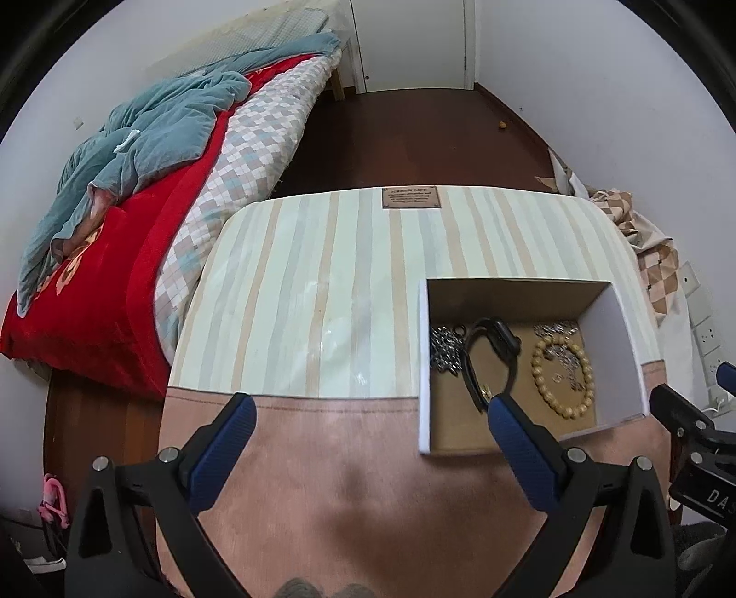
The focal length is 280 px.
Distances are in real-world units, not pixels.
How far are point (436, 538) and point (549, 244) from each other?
13.24 inches

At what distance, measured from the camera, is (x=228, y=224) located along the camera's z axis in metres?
0.373

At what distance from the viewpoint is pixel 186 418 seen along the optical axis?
0.784 ft

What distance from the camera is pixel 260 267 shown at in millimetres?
321

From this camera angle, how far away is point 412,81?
1631 mm

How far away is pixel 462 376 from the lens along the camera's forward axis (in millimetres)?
233

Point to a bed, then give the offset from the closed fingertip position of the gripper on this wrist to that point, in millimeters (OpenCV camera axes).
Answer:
[137, 221], offset (-398, -192, 211)

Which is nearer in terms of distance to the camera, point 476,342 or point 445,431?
point 445,431

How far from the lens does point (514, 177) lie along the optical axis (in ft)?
3.399

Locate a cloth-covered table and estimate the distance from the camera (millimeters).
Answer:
(321, 285), 296 millimeters

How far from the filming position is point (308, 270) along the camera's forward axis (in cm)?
30.8

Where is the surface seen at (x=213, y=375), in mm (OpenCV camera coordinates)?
(-165, 66, 260)

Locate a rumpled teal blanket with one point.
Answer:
(152, 134)

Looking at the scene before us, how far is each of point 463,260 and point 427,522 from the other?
25.9cm

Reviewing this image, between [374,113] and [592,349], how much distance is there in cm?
180.9

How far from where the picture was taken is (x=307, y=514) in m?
0.190

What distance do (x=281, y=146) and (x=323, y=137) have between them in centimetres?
104.9

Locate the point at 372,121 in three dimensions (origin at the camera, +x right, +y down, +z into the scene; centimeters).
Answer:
(1.4, -113.0, 139.3)

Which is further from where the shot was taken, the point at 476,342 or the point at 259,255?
the point at 259,255

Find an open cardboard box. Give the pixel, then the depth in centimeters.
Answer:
(423, 368), 17.0 centimeters

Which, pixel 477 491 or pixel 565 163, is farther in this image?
pixel 565 163
